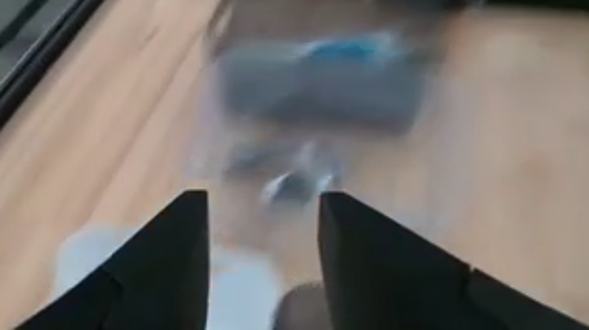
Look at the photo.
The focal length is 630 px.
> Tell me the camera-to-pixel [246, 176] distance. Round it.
about 52 cm
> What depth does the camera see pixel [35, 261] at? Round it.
about 46 cm
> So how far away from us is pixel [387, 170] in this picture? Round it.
about 53 cm
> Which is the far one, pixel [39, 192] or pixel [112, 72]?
pixel [112, 72]
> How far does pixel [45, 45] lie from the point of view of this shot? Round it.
about 62 cm
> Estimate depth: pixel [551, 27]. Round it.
about 67 cm
